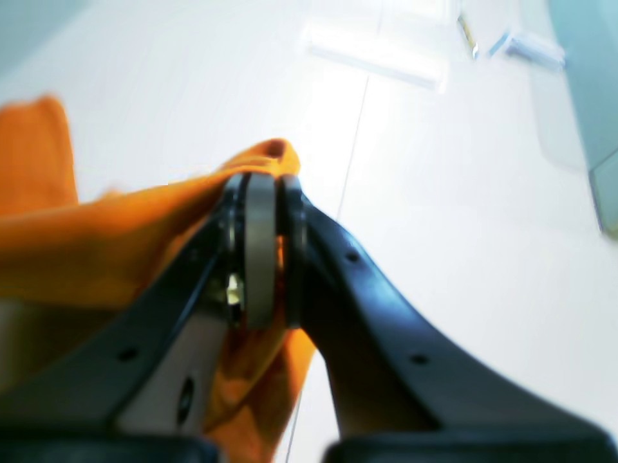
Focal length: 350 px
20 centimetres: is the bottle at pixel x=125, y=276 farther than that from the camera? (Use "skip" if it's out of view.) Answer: skip
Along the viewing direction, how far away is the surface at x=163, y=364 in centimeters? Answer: 6
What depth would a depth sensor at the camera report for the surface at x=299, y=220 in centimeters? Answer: 9
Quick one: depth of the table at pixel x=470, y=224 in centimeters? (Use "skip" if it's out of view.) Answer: 42
